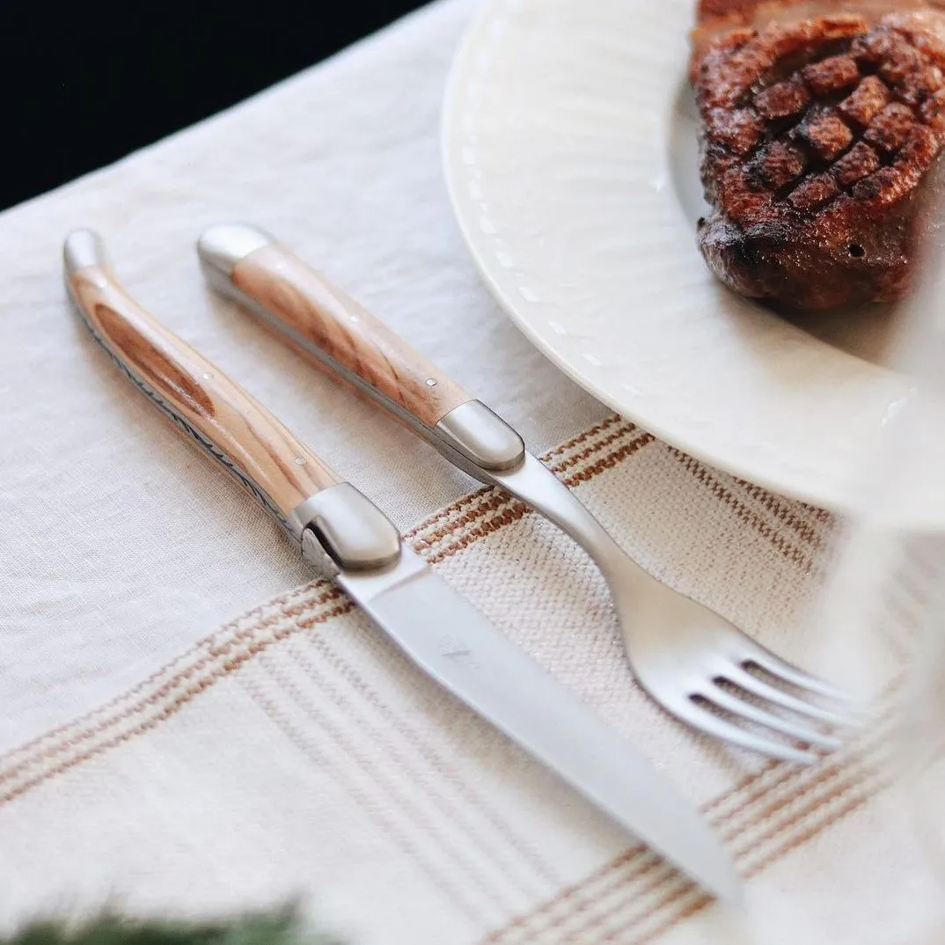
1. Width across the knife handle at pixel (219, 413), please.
0.7 inches
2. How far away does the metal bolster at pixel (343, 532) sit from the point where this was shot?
15.3 inches
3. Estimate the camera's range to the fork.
15.9 inches
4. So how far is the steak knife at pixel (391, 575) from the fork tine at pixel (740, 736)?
3.3 inches
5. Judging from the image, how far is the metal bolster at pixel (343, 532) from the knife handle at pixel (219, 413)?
2.0 inches
